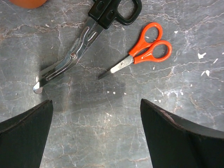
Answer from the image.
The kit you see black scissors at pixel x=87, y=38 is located 67 mm from the end effector's fingertips.
